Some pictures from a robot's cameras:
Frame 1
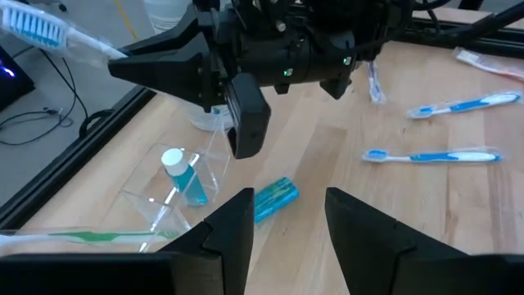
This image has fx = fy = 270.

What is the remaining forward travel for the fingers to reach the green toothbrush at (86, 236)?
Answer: Around 9.0 cm
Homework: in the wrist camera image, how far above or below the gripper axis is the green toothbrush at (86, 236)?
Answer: Down by 9.1 cm
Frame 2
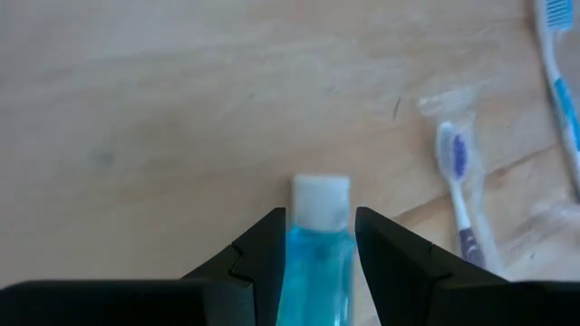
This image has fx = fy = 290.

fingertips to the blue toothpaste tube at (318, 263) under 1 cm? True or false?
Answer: False
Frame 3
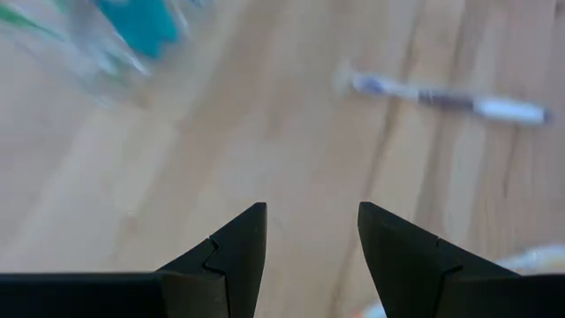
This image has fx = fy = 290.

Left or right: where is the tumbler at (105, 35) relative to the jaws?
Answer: Left
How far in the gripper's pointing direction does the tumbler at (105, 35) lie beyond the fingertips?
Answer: Around 21.9 cm
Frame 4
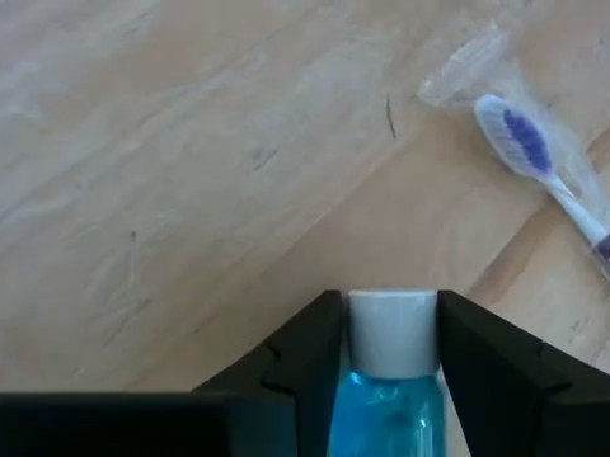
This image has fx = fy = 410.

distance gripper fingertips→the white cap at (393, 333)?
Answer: Around 1.9 cm
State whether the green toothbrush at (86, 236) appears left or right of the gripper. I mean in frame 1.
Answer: Left
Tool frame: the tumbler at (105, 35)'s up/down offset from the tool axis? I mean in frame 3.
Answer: Up by 7.8 cm
